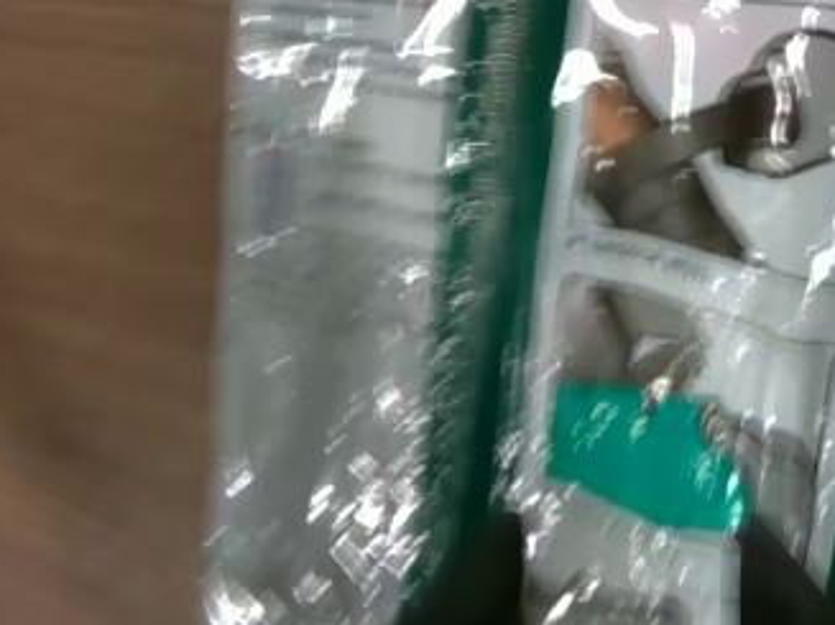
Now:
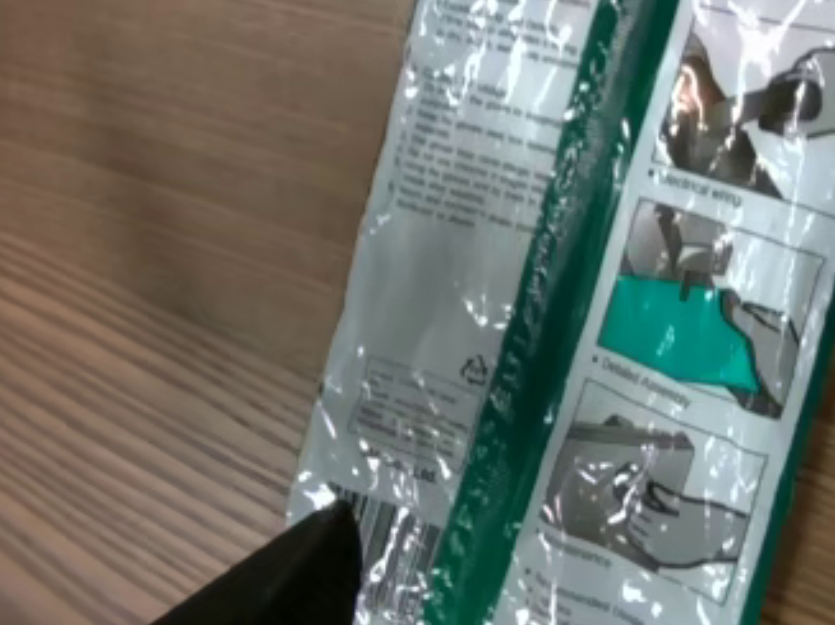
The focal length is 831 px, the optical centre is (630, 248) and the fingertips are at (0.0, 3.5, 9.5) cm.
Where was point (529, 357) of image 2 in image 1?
[458, 501]
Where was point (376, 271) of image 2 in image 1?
[250, 397]
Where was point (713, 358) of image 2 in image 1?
[700, 494]
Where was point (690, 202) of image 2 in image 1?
[639, 276]
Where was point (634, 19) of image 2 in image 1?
[517, 19]
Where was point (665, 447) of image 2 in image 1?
[649, 618]
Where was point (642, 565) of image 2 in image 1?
out of view
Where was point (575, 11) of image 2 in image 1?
[434, 19]
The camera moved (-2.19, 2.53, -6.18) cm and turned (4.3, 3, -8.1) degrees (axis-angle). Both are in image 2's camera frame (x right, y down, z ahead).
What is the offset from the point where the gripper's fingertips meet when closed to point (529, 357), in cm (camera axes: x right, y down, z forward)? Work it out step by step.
Same point in image 1: (458, 501)
Lens distortion: small
With the camera's turn undone = (458, 501) rotated by (-4.3, -3, 8.1) degrees = (367, 543)
Shift in y = 543 - 357 = 186 px
Pixels from centre = 543 - 248 = 295 px
Depth = (focal length * move down - pixels from centre * move ahead) / shift = (831 * 2.53 - 295 * (-6.18)) / 186 = (2102.43 - (-1823.1)) / 186 = 3925.53 / 186 = 21.1 cm
Right of the camera = (x - centre x) * depth / focal length = (529 - 630) * 21.1 / 831 = -2.6 cm
Down from the camera = (y - centre y) * depth / focal length = (357 - 248) * 21.1 / 831 = 2.8 cm
From the fingertips = (right, down, depth) - fingertips = (-2.6, 2.8, 21.1) - (0.0, 3.5, 9.5) = (-2.6, -0.7, 11.6) cm
Would closing now pinch that exact spot? no
